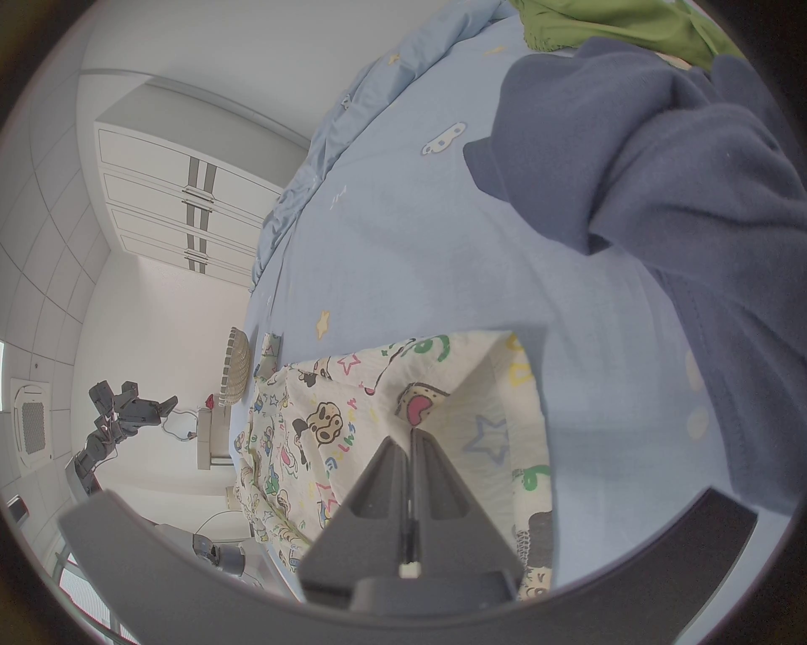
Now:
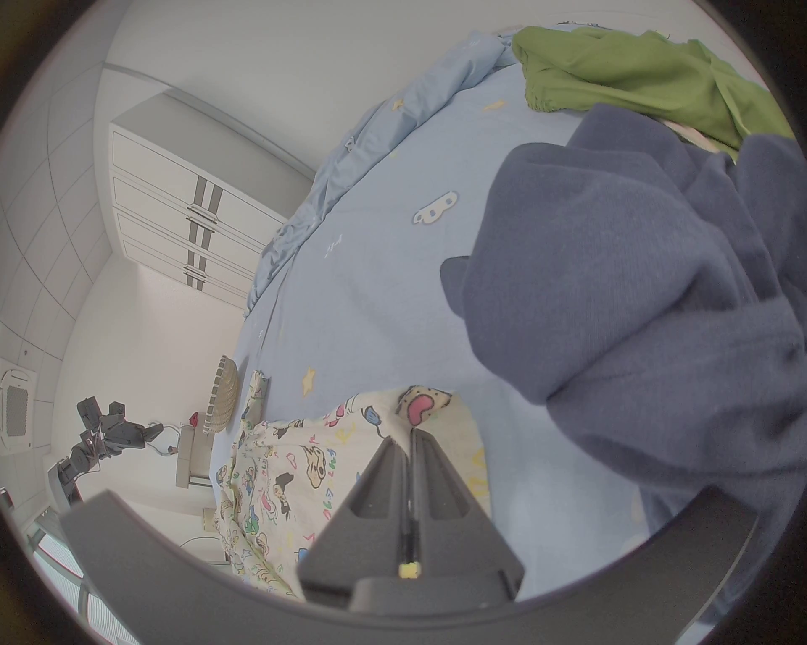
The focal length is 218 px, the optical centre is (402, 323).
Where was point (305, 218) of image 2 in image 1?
[305, 180]
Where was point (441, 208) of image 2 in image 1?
[450, 137]
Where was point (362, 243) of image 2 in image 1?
[369, 185]
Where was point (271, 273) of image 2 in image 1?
[274, 242]
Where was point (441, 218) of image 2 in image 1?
[451, 145]
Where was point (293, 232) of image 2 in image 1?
[293, 197]
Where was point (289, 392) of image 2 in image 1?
[304, 341]
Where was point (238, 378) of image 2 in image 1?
[250, 348]
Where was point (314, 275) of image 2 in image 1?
[320, 228]
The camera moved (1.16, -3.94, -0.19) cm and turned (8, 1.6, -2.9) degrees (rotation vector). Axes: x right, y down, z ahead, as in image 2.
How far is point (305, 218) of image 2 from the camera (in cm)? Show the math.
Match in image 1: (305, 180)
Lens distortion: too large to triangulate
Estimated depth ≈ 59.6 cm
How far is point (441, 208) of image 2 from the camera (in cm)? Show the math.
Match in image 1: (450, 137)
Lens distortion: too large to triangulate
Estimated depth ≈ 19.0 cm
